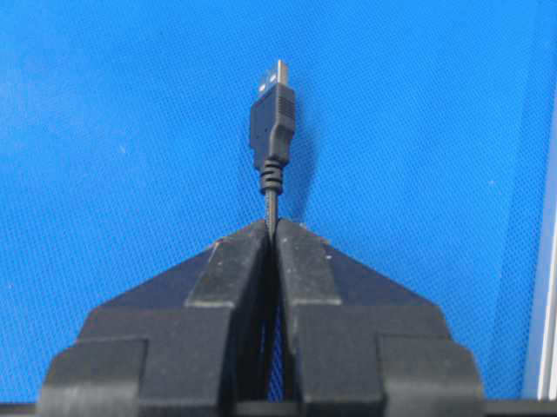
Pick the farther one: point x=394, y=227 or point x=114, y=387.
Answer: point x=394, y=227
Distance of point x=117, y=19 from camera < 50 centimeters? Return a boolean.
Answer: true
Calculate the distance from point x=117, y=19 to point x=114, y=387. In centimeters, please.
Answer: 16.5 centimeters
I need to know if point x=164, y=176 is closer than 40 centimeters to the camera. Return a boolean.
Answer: true
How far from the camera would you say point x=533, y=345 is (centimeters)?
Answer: 15.1 centimeters
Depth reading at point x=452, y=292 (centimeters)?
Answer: 16.4 centimeters
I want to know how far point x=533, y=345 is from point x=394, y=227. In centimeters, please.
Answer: 5.0 centimeters
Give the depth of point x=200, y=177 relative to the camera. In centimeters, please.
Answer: 17.6 centimeters
